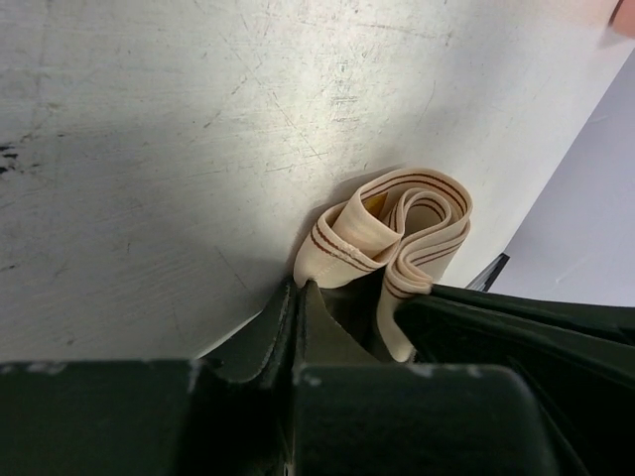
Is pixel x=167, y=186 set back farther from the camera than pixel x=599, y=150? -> nope
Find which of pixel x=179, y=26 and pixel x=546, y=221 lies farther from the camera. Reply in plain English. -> Pixel x=546, y=221, it's more distant.
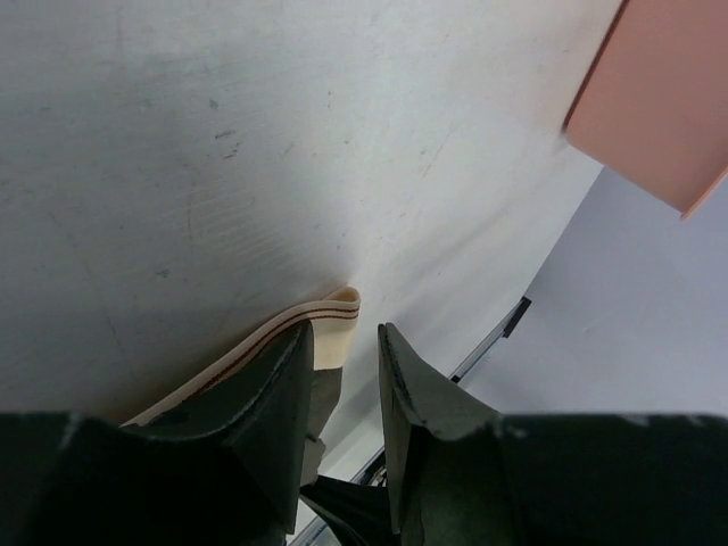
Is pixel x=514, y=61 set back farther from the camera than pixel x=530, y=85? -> nope
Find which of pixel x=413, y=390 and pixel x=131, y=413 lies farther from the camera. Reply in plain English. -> Pixel x=131, y=413, it's more distant.
